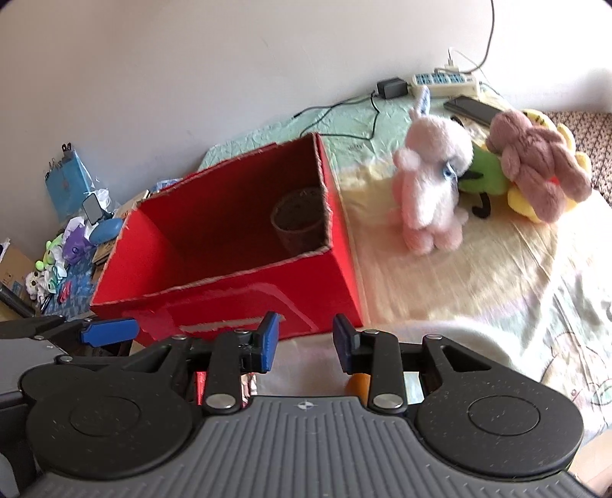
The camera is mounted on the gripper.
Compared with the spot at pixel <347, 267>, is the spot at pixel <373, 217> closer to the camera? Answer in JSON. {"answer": false}
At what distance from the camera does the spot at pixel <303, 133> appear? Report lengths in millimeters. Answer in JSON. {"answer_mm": 618}
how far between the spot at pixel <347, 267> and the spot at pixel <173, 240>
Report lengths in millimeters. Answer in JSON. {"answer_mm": 323}
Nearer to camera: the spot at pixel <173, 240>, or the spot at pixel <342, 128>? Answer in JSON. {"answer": "spot at pixel <173, 240>"}
